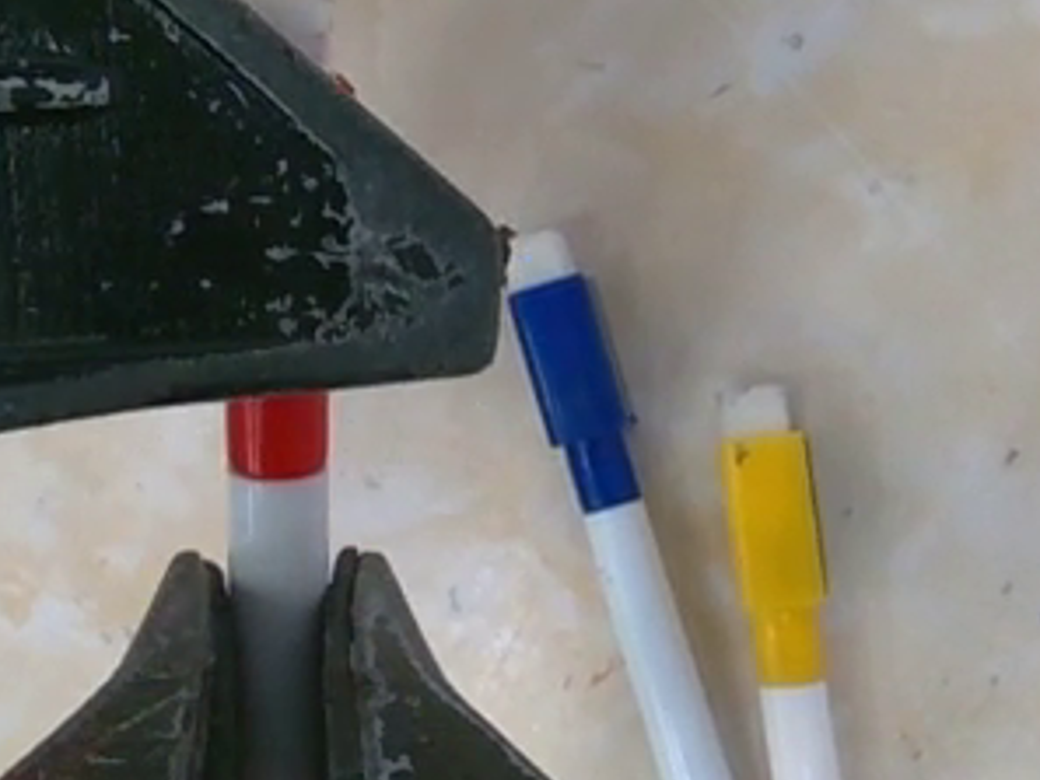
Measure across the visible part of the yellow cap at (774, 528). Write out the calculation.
Physical size ≈ 3.5 cm
Edge pixels: (759, 431), (798, 683)
Apparent size = √((798 − 759)² + (683 − 431)²) = 255 px
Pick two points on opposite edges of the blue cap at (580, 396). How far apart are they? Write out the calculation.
Physical size ≈ 3.3 cm
Edge pixels: (544, 280), (614, 504)
Apparent size = √((614 − 544)² + (504 − 280)²) = 235 px
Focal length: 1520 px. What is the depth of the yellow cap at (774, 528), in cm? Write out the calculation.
Distance = focal length × physical size ÷ apparent size = 1520 × 3.5 ÷ 255 = 20.9 cm
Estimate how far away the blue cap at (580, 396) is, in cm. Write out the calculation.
Distance = focal length × physical size ÷ apparent size = 1520 × 3.3 ÷ 235 = 21.3 cm
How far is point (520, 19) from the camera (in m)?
0.232
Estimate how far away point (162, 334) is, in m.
0.113
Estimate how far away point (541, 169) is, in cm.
23.1
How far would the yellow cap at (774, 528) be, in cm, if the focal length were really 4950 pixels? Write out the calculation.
Distance = focal length × physical size ÷ apparent size = 4950 × 3.5 ÷ 255 = 67.9 cm
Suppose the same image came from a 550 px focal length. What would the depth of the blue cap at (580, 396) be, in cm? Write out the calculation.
Distance = focal length × physical size ÷ apparent size = 550 × 3.3 ÷ 235 = 7.7 cm
